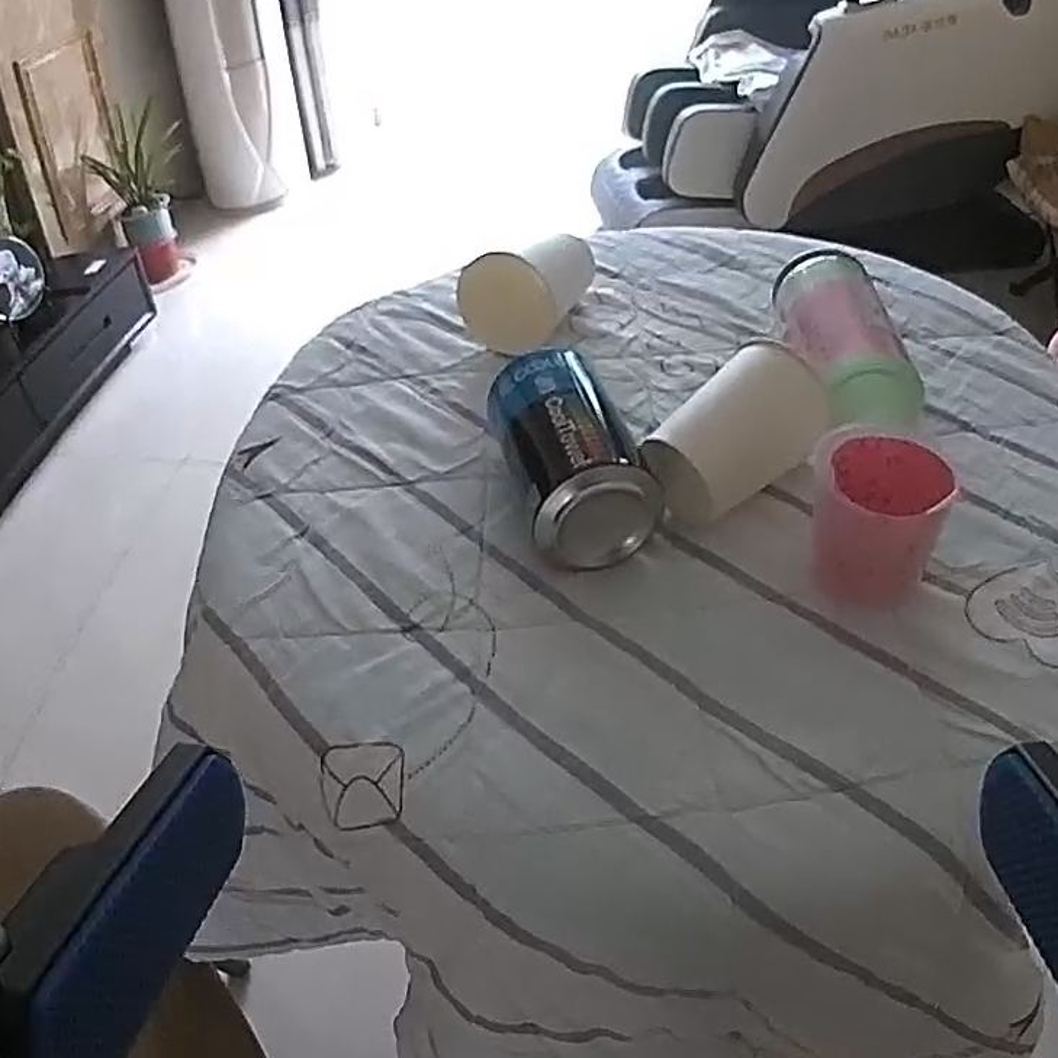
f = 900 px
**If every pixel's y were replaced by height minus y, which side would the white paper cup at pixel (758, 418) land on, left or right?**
right

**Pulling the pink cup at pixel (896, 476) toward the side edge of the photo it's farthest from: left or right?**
left

